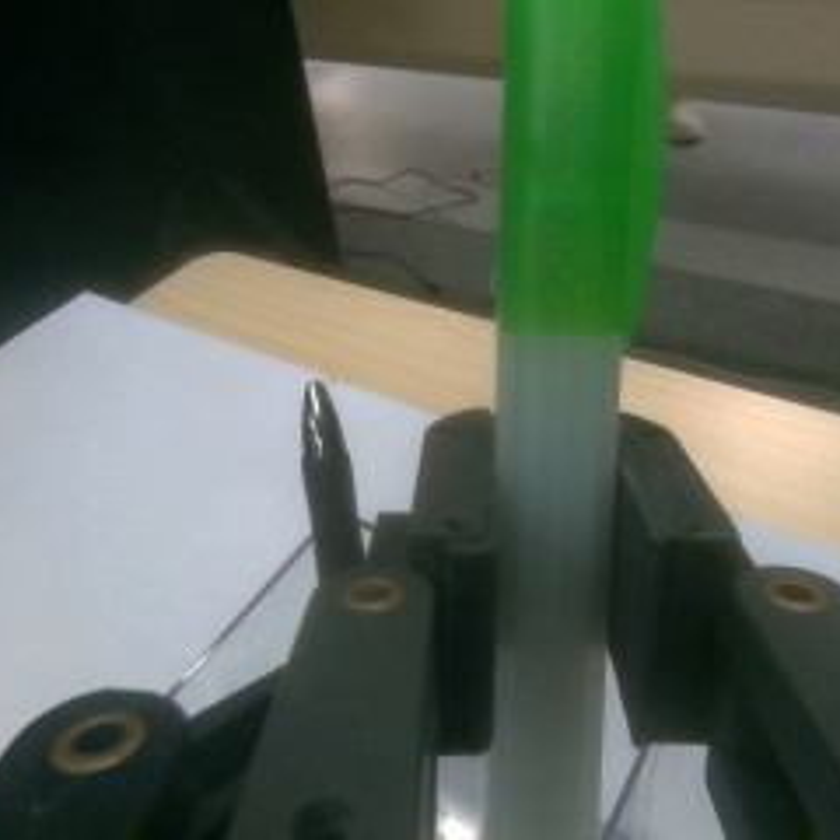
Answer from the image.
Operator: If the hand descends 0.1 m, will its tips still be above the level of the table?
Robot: Yes.
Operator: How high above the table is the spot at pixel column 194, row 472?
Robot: Approximately 0.000 m.
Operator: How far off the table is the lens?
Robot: Approximately 0.241 m.
